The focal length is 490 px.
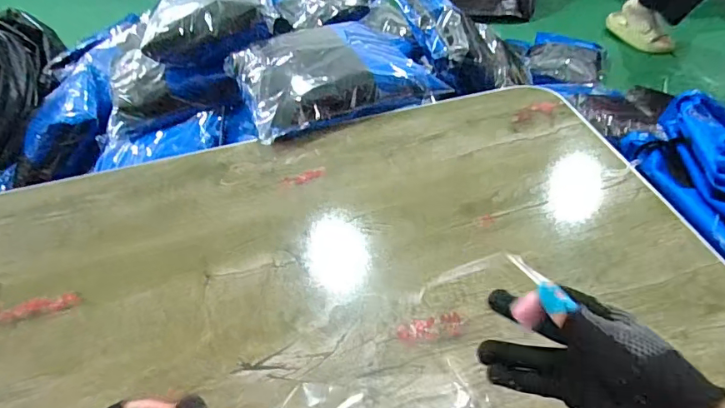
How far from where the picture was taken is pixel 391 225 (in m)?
0.600

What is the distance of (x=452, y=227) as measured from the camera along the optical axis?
0.597m

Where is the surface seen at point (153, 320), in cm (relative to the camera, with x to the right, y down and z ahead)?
(-23.0, 12.8, 53.5)

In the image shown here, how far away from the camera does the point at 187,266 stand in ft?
1.904

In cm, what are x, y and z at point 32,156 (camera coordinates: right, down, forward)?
(-65.2, -9.3, 95.8)

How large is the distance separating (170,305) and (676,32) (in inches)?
70.11

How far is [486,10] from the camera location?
1883 mm

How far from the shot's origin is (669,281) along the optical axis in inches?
20.43

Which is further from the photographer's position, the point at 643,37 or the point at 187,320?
the point at 643,37

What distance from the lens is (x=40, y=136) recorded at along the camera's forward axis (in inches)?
37.78

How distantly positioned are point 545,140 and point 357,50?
32.9 cm

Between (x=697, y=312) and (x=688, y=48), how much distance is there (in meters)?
1.457

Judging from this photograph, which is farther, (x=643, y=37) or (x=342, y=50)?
(x=643, y=37)

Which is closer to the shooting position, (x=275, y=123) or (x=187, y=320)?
(x=187, y=320)

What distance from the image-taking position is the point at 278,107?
2.360ft

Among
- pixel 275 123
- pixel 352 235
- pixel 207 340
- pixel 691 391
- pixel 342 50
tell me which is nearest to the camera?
pixel 691 391

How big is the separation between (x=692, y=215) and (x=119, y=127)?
0.914 metres

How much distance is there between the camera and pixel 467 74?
34.33 inches

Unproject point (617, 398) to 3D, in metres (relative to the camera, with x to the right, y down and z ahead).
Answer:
(0.169, 0.129, 0.321)

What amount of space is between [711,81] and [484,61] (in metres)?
1.113

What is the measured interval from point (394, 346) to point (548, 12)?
1.789 metres

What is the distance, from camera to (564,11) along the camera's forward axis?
186.8 centimetres

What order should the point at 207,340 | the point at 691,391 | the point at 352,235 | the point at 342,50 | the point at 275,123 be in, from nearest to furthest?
the point at 691,391
the point at 207,340
the point at 352,235
the point at 275,123
the point at 342,50
